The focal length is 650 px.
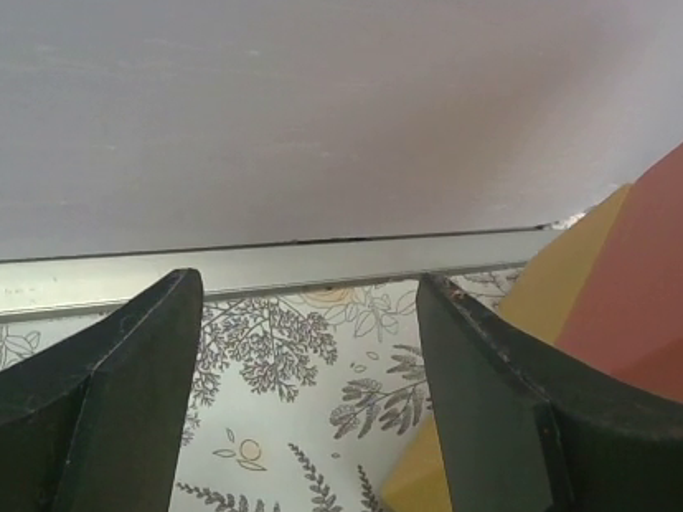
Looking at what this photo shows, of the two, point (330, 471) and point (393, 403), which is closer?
point (330, 471)

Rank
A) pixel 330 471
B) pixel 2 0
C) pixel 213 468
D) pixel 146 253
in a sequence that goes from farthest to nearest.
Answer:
pixel 146 253
pixel 330 471
pixel 213 468
pixel 2 0

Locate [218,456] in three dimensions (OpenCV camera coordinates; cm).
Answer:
(-4.1, 6.6, 21.7)

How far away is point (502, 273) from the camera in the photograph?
357mm

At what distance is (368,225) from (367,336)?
69 mm

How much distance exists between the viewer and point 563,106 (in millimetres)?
322

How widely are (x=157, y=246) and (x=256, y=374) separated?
2.69 inches

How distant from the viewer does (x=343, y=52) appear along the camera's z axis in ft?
0.727

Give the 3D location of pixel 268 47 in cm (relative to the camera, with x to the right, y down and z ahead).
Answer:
(-2.4, -6.8, 20.4)

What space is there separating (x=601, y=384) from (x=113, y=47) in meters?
0.154

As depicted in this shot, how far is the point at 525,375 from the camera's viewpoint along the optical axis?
89 mm

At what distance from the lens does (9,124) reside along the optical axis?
183mm

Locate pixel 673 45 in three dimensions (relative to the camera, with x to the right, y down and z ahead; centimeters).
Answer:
(16.7, -10.6, 32.3)

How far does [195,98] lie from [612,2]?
0.601 ft

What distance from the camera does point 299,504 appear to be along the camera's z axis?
0.223 meters

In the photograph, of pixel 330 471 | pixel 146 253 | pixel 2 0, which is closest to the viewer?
pixel 2 0

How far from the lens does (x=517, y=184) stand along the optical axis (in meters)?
0.368

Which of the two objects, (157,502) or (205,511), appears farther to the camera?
(205,511)

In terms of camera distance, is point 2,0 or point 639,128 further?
point 639,128

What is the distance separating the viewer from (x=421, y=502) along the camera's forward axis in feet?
0.709

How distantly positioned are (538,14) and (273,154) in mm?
119

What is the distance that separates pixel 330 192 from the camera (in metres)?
0.288

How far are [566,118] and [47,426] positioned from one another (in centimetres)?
31.6
